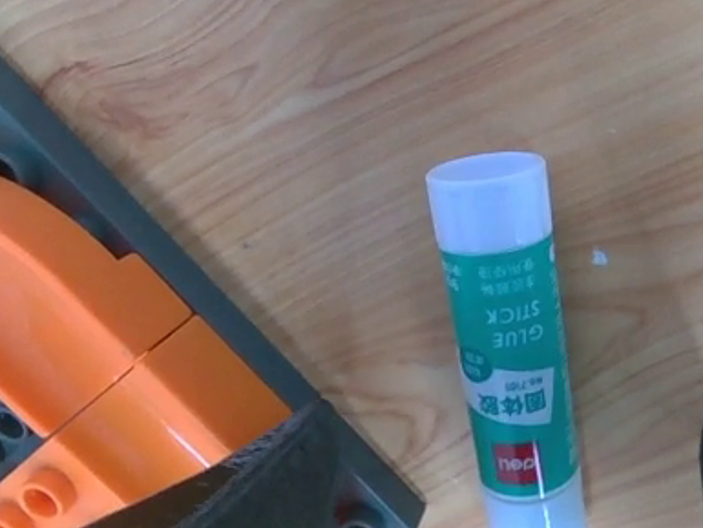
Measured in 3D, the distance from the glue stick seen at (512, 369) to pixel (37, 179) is 9.3 centimeters.
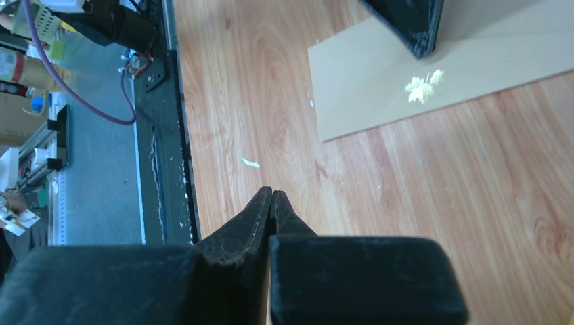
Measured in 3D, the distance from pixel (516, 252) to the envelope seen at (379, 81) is 17.4 centimeters.
